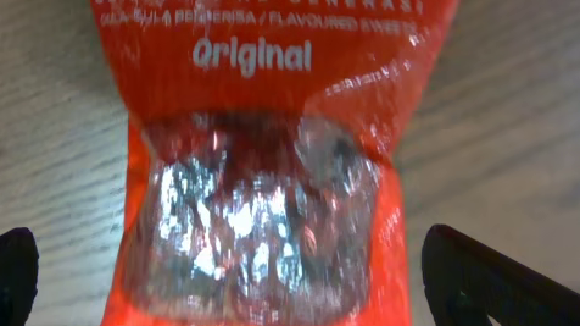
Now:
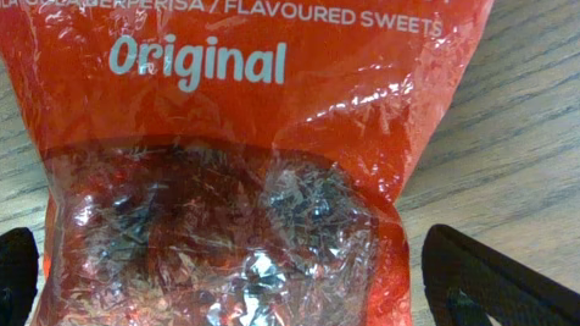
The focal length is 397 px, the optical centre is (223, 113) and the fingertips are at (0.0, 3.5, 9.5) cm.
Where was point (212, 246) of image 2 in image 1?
[263, 183]
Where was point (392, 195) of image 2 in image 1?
[388, 149]
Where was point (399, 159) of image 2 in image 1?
[390, 123]
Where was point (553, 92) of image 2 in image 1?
[509, 76]
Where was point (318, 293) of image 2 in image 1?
[338, 222]
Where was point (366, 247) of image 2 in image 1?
[370, 188]
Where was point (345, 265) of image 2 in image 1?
[356, 201]
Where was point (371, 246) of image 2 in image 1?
[373, 187]
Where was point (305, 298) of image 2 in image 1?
[328, 225]
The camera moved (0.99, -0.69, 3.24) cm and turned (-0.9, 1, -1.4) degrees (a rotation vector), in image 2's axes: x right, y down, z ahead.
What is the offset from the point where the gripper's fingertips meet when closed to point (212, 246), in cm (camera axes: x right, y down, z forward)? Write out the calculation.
In image 1: (263, 183)
Lens distortion: small
Corrected for the turn = (263, 183) rotated by (0.9, -1, 1.4) degrees = (254, 177)
Disparity in y = 177 - 246 = -69 px
Pixels from centre = 177 - 113 = 64 px
Depth = (focal length × move down - pixels from centre × move ahead) / disparity = (397 × (-0.69) - 64 × 3.24) / (-69) = (-273.93 - 207.36) / (-69) = -481.29 / (-69) = 7.0 cm
Right of the camera = (x - centre x) × depth / focal length = (212 - 223) × 7.0 / 397 = -0.2 cm
Down from the camera = (y - centre y) × depth / focal length = (246 - 113) × 7.0 / 397 = 2.3 cm
From the fingertips = (right, down, depth) - fingertips = (-0.2, 2.3, 7.0) - (0.0, 3.5, 9.5) = (-0.2, -1.2, -2.5) cm
Would the fingertips close on that exact spot? no
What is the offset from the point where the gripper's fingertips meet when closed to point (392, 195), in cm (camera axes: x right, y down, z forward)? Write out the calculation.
In image 1: (388, 149)
Lens distortion: small
Corrected for the turn = (388, 149) rotated by (0.9, -1, 1.4) degrees = (379, 146)
Disparity in y = 146 - 195 = -49 px
Pixels from centre = 146 - 113 = 33 px
Depth = (focal length × move down - pixels from centre × move ahead) / disparity = (397 × (-0.69) - 33 × 3.24) / (-49) = (-273.93 - 106.92) / (-49) = -380.85 / (-49) = 7.8 cm
Right of the camera = (x - centre x) × depth / focal length = (392 - 223) × 7.8 / 397 = 3.3 cm
Down from the camera = (y - centre y) × depth / focal length = (195 - 113) × 7.8 / 397 = 1.6 cm
From the fingertips = (right, down, depth) - fingertips = (3.3, 1.6, 7.8) - (0.0, 3.5, 9.5) = (3.3, -1.9, -1.7) cm
Would the fingertips close on that exact spot? no
